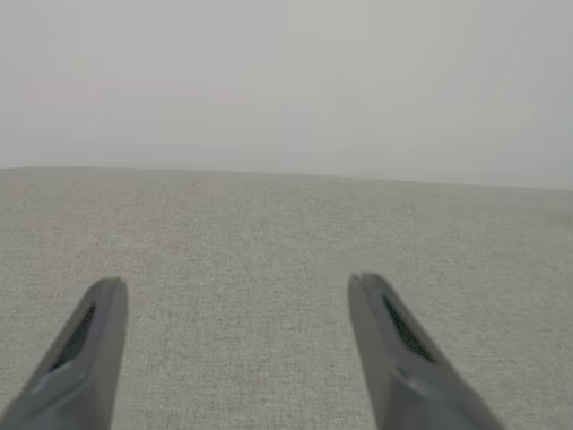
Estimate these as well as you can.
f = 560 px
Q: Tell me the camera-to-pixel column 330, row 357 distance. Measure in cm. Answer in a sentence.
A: Seen from the camera, pixel column 330, row 357 lies at a depth of 29.2 cm.
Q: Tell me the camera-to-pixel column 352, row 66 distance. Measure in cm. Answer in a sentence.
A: Seen from the camera, pixel column 352, row 66 lies at a depth of 64.8 cm.
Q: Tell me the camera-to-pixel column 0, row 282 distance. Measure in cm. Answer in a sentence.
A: Seen from the camera, pixel column 0, row 282 lies at a depth of 34.4 cm.
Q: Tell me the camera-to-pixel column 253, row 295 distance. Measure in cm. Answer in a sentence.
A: Seen from the camera, pixel column 253, row 295 lies at a depth of 33.3 cm.
